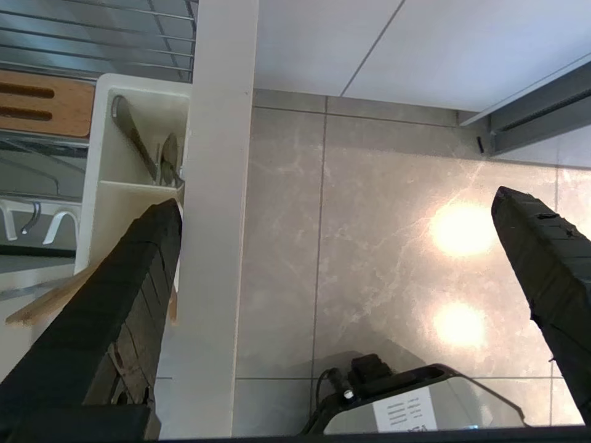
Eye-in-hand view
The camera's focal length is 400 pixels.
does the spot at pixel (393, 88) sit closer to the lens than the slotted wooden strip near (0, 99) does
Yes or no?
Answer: No
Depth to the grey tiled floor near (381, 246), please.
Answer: Depth: 88.8 centimetres.
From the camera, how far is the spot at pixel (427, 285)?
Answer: Estimated at 90.6 centimetres.
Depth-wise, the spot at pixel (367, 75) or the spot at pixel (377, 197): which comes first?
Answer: The spot at pixel (367, 75), by the look of it.
